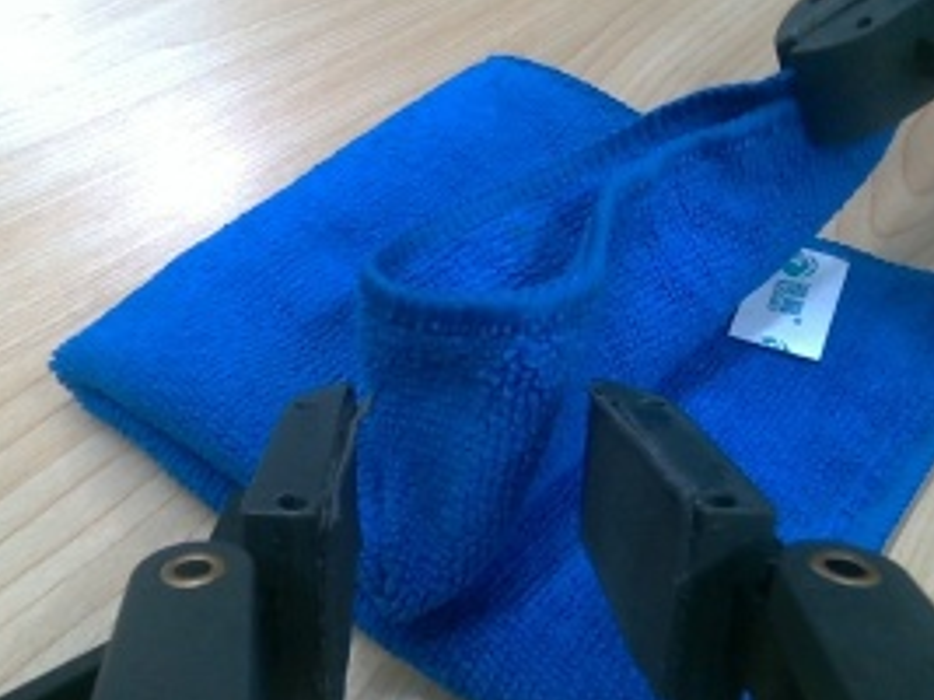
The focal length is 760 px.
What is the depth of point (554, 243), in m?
0.139
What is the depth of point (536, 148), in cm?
19.3
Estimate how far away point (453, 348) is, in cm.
10.3
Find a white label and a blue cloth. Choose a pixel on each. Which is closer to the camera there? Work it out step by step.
White label: at (785, 316), depth ≈ 18.2 cm
Blue cloth: at (522, 250), depth ≈ 13.8 cm
Depths: 13.8 < 18.2
Closer: blue cloth
